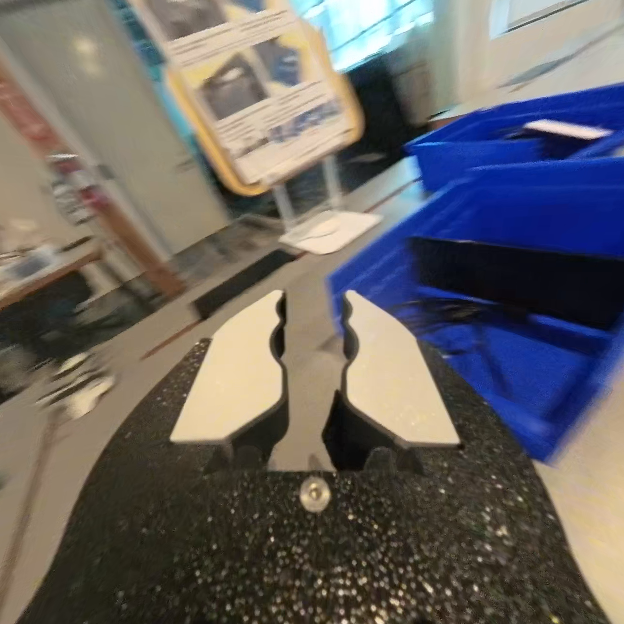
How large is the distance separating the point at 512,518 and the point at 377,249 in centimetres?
28.1

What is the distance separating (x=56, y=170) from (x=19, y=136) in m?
1.478

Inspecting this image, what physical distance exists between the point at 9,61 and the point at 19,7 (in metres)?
0.448

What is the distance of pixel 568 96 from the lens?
45.9cm

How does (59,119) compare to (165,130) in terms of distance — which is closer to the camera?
(59,119)

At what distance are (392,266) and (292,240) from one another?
14.91 inches

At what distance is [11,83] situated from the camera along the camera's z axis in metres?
1.558

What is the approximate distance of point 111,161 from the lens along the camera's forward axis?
2901 millimetres

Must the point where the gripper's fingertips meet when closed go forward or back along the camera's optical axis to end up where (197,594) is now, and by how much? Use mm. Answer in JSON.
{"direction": "back", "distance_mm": 105}

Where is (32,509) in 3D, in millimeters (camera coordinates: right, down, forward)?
(-330, 234, 309)

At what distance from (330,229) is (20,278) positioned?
68.28 inches

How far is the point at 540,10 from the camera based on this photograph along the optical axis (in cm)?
273.6

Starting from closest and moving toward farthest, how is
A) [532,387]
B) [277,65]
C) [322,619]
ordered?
[322,619]
[532,387]
[277,65]

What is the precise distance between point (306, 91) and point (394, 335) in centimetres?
61.1

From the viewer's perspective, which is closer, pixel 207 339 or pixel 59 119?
pixel 207 339

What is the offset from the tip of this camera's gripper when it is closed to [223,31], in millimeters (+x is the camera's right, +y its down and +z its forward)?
(-151, -465, 298)

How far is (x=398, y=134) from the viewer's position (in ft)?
4.363

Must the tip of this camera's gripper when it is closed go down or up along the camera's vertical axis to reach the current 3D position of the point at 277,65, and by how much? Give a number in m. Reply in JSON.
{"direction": "up", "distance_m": 0.448}

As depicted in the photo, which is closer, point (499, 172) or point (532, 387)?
point (532, 387)

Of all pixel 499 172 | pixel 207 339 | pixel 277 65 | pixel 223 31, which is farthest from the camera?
pixel 277 65

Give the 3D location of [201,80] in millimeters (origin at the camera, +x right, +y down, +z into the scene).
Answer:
(-184, -385, 434)

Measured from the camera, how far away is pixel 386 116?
1.296 m

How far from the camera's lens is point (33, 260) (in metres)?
1.352

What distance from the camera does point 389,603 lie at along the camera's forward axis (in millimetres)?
38

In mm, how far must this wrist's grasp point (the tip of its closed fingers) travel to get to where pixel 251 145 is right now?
464

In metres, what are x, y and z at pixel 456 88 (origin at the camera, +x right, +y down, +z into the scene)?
(1.876, -2.908, 3.407)

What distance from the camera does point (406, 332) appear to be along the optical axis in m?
0.098
